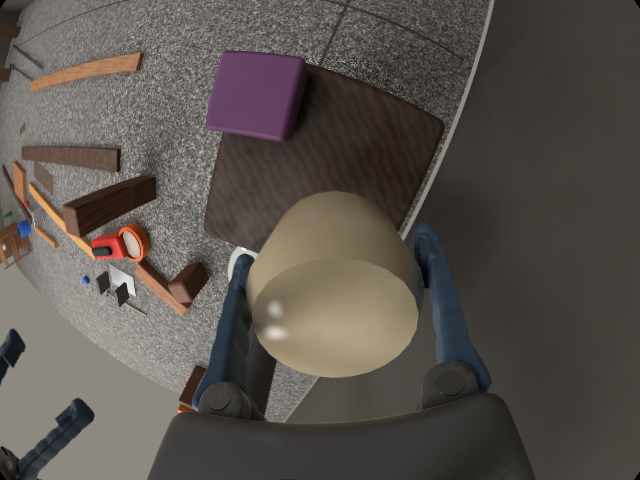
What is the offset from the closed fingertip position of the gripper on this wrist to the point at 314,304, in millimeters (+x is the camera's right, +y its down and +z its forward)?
(-14, 18, -63)

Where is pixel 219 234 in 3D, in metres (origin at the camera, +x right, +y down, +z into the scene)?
(-0.140, -0.008, 0.311)

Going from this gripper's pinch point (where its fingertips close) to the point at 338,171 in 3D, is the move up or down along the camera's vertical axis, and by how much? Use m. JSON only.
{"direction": "up", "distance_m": 0.093}

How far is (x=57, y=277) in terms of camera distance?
141.3cm

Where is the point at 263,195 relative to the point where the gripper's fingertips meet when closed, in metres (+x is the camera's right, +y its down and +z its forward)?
(-0.081, -0.068, 0.110)

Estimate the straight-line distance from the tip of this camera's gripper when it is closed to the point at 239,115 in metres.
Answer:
0.16

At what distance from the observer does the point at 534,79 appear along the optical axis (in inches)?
14.62

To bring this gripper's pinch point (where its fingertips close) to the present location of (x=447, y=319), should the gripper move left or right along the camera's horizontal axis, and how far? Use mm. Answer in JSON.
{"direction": "right", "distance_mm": 40}

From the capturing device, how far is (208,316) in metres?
1.33

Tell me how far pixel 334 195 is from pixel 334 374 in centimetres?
12.1

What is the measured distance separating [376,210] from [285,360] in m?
0.11

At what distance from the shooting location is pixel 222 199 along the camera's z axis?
0.953 ft

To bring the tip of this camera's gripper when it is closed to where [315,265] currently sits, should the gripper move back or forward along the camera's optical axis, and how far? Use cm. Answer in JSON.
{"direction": "back", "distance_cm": 7.2}

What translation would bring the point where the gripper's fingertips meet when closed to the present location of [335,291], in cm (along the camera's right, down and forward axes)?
(-0.4, 1.1, -6.7)

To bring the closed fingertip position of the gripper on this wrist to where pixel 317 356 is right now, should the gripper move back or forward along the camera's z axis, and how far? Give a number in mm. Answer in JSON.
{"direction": "back", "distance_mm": 47}

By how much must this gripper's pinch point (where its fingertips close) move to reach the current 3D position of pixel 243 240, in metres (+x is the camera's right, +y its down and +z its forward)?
(-0.115, -0.013, 0.137)

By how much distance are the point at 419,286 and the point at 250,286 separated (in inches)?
3.61

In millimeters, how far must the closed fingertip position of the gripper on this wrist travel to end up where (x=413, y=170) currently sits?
165

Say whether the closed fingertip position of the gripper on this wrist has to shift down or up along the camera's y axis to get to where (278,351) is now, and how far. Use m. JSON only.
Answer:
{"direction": "down", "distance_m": 0.053}

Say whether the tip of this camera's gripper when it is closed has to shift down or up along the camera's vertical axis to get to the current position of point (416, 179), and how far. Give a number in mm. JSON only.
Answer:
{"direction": "up", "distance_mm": 87}
